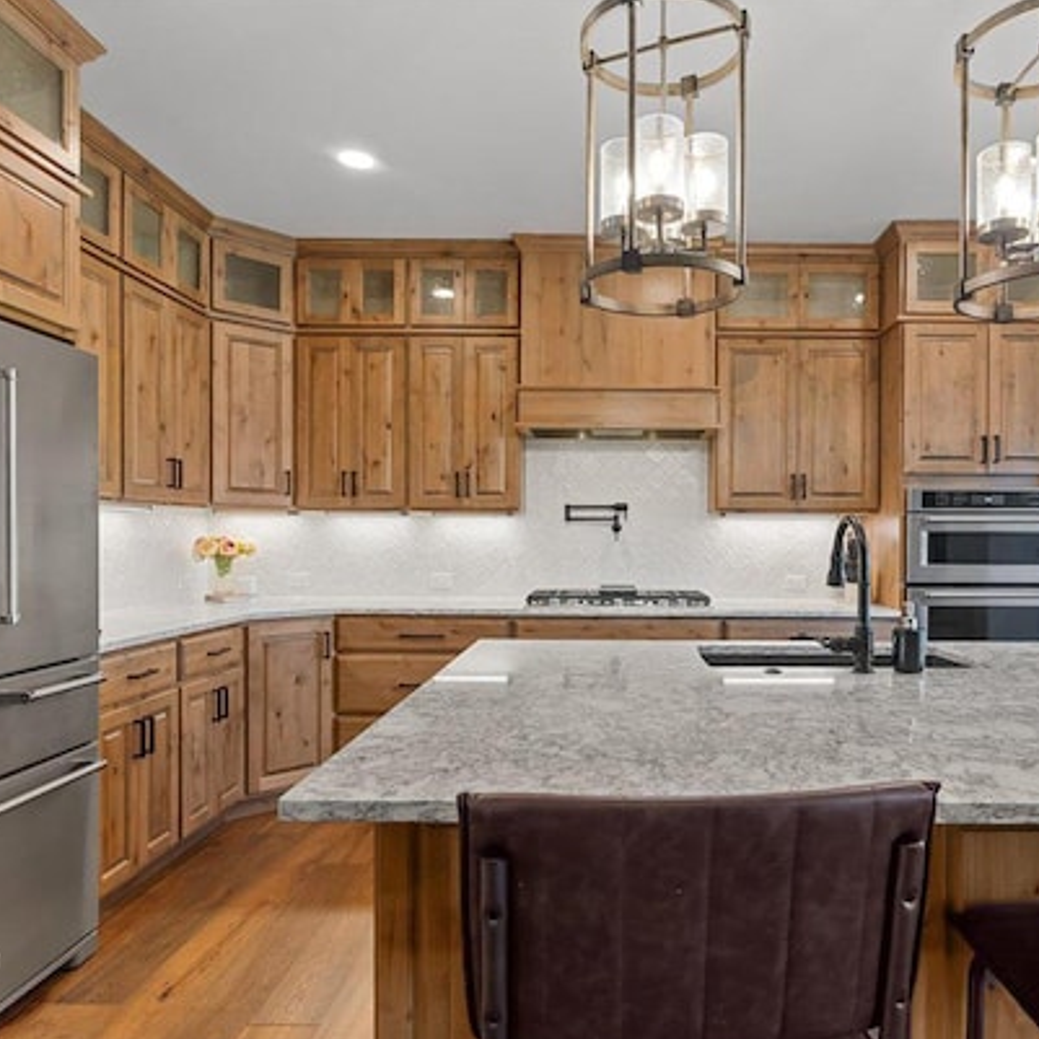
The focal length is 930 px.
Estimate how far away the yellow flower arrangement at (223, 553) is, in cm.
438.3
